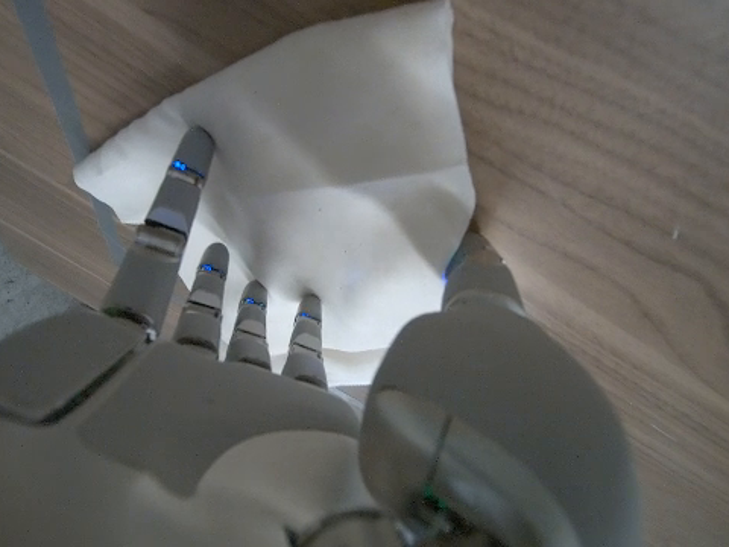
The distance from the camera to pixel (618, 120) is 0.10 m.
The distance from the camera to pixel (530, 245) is 0.13 m.
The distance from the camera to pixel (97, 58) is 0.13 m.
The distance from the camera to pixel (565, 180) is 0.11 m.
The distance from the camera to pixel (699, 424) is 0.17 m.
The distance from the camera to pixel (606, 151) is 0.10 m.
